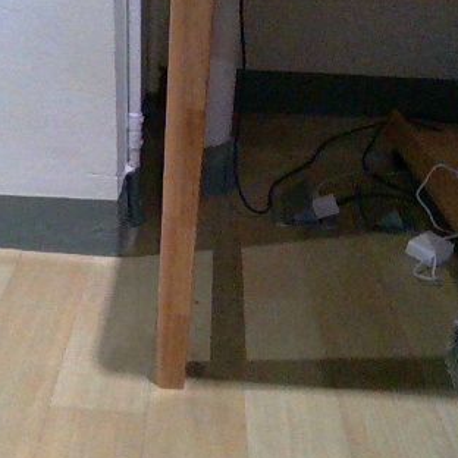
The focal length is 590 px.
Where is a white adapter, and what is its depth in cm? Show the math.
Pixel: (432, 250)
Endpoints: (411, 239), (447, 258)
Size in pixels = sqrt((447 - 411)^2 + (258 - 239)^2) = 41 px
Actual size: about 6.8 cm
Distance from the camera = focal length * actual size / size in pixels = 590 * 6.8 / 41 = 97.9 cm
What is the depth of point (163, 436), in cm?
70.1
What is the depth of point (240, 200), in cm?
119.4
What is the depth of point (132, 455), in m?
0.676
